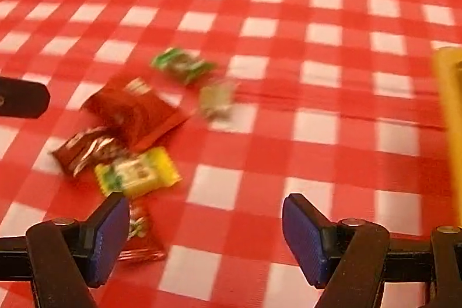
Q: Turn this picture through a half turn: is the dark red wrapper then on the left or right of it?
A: right
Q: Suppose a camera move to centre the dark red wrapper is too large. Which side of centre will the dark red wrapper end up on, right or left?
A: right
